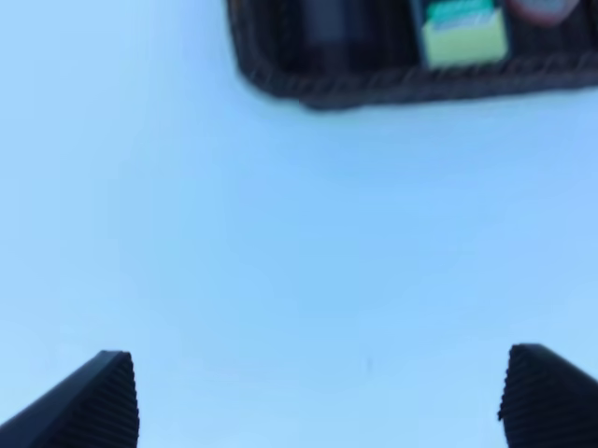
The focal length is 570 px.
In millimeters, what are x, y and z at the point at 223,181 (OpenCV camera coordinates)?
(-56, -30, 431)

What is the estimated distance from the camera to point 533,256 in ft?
1.361

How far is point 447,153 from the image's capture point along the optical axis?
0.428m

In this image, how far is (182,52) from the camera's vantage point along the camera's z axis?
44.7 centimetres

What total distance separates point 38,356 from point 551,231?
0.384 meters

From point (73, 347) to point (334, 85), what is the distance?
266mm

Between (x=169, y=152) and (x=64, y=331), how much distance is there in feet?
0.502

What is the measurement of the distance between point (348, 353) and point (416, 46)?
22.2 cm

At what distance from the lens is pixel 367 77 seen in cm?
33.2

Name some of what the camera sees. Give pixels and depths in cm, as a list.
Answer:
- dark basket (411, 84): 33.0 cm

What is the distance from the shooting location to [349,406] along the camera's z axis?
1.326ft

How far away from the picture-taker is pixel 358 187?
0.427 m

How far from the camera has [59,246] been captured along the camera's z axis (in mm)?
429

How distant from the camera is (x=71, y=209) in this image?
433 mm

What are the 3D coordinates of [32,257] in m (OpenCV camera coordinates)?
(-0.198, 0.027, 0.429)
